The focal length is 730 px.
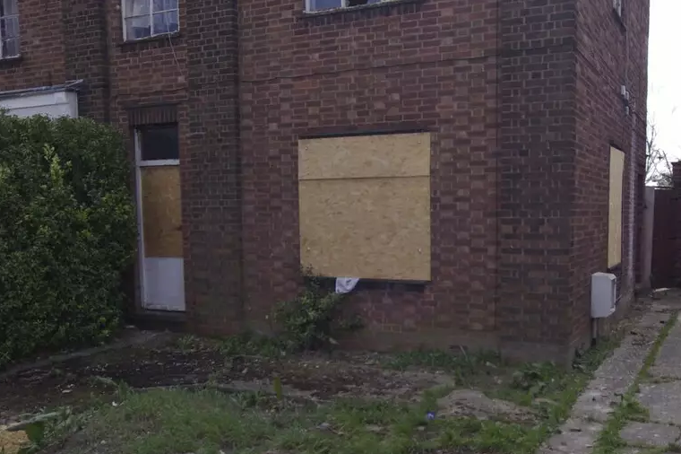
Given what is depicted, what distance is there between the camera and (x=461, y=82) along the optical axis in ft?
25.5

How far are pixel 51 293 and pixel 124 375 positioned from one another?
1.55 metres

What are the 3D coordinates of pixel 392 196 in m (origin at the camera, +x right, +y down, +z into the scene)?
(0.60, -0.33, 8.21)

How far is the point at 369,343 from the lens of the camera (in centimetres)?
848

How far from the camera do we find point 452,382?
6990mm

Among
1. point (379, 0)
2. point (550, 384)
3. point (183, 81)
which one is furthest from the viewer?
point (183, 81)

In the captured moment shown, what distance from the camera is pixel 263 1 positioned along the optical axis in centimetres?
908

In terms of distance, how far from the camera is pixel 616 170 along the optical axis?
10086 millimetres

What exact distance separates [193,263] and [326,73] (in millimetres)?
3107

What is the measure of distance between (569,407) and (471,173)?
2.75 metres

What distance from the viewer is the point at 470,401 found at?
20.8 feet

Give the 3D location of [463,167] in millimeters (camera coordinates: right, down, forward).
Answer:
(1341, -637, 7766)

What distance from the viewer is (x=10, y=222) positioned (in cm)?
851

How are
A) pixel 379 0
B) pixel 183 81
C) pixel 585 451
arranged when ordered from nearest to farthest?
pixel 585 451 < pixel 379 0 < pixel 183 81

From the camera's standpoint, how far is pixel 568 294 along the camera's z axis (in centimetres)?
724

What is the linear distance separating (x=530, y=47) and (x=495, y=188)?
1.49 meters

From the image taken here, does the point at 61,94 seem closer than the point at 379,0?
No

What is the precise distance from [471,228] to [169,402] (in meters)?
3.52

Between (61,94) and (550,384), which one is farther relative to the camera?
(61,94)

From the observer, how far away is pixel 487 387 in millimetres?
6783

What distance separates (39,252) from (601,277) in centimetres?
643

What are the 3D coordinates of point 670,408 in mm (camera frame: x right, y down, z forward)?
(2878, 1580, 5994)
